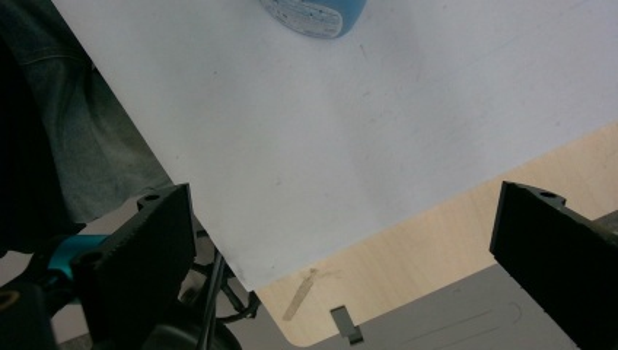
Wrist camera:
closest to lens, pixel (445, 104) or pixel (308, 321): Pixel (445, 104).
depth reading for pixel (185, 159): 0.332 m.
camera-to-pixel (509, 320) distance: 1.130 m.
d(pixel (142, 305), pixel (509, 320)): 1.393 m.
pixel (185, 159) ↔ pixel (452, 266) distance: 0.336 m.
depth reading for pixel (142, 305): 0.072 m.
distance from camera to pixel (474, 270): 0.388 m.
pixel (452, 266) depth from viewpoint: 0.387 m.
